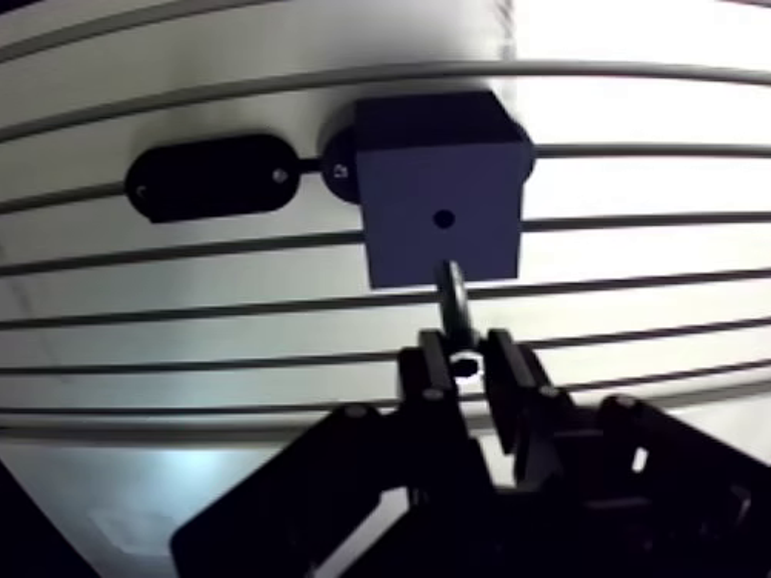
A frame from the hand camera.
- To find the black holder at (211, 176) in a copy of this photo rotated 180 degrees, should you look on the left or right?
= right
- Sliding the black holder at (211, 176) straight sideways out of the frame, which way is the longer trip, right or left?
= right
